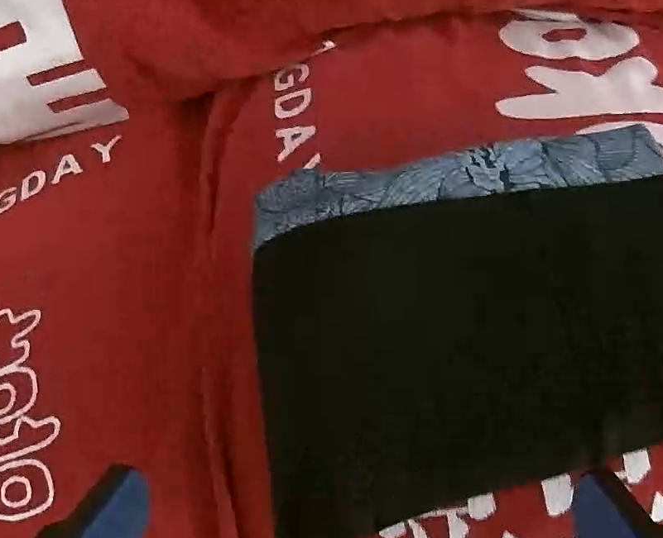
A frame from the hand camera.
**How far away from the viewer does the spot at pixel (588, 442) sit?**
8.9 inches

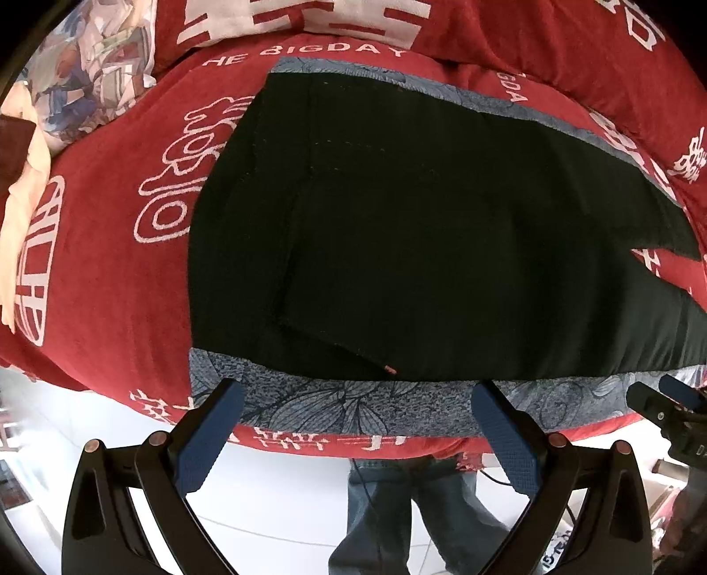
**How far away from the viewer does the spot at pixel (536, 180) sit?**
7.6 inches

